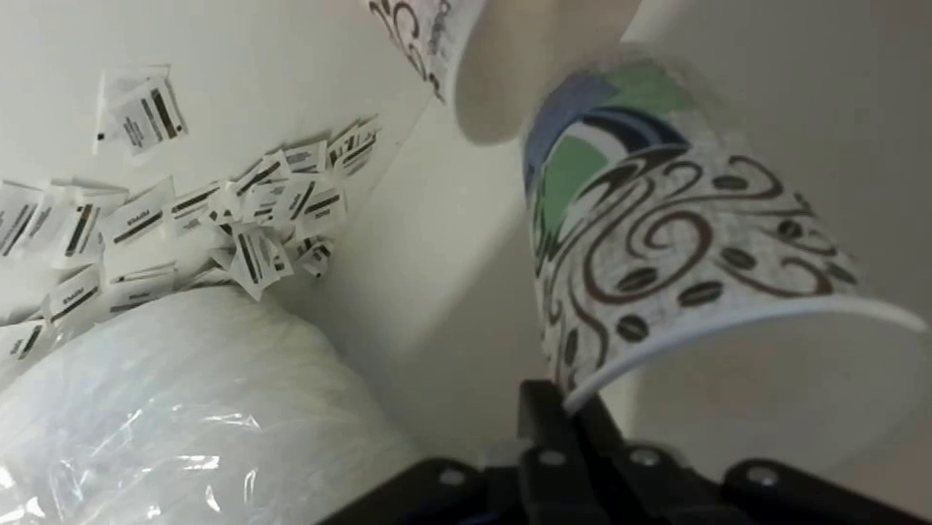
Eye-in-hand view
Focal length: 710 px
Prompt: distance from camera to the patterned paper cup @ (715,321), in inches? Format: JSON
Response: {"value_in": 5.2}

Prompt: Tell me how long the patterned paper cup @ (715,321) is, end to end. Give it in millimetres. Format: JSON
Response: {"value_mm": 125}

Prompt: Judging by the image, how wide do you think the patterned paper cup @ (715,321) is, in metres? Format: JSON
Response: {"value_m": 0.069}

